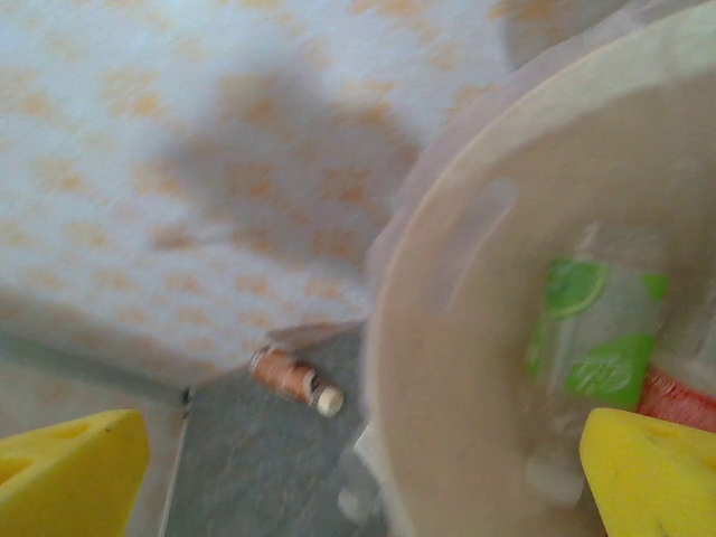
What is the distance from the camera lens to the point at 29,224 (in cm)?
48.9

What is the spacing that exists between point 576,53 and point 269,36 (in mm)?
211

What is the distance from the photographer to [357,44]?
0.320 meters

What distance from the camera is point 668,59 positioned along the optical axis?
201 millimetres

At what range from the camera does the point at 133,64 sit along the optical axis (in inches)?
13.14

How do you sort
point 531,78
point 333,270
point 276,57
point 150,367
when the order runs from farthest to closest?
point 150,367, point 333,270, point 276,57, point 531,78

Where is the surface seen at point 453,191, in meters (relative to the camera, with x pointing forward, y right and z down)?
(0.230, 0.048, -0.038)

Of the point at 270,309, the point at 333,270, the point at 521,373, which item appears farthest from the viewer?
the point at 270,309

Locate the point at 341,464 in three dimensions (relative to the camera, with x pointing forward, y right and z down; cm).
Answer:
(55.3, -2.6, 25.4)

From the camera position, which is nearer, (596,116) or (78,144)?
(596,116)

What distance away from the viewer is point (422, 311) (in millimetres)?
227

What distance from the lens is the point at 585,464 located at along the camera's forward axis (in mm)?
94

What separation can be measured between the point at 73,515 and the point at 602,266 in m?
0.243

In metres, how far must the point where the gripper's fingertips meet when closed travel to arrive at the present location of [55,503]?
0.055

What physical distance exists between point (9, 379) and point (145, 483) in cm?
29.7

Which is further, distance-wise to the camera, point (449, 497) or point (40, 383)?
point (40, 383)

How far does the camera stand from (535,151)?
24.1 centimetres

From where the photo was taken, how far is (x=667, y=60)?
201 millimetres

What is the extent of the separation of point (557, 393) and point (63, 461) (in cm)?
23.7

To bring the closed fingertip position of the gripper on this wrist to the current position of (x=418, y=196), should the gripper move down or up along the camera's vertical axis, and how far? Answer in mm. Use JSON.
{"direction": "up", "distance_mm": 71}

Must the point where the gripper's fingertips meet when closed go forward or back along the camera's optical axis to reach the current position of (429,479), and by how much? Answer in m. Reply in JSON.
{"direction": "forward", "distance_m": 0.089}

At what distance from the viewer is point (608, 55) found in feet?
0.666

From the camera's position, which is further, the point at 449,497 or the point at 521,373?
the point at 521,373

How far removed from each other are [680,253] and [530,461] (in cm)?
17.3

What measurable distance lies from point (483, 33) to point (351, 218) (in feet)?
0.731

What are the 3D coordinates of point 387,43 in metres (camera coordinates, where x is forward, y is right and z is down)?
(0.319, 0.018, -0.162)

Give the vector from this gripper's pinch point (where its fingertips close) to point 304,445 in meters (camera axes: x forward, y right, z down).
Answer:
(0.512, -0.081, 0.216)
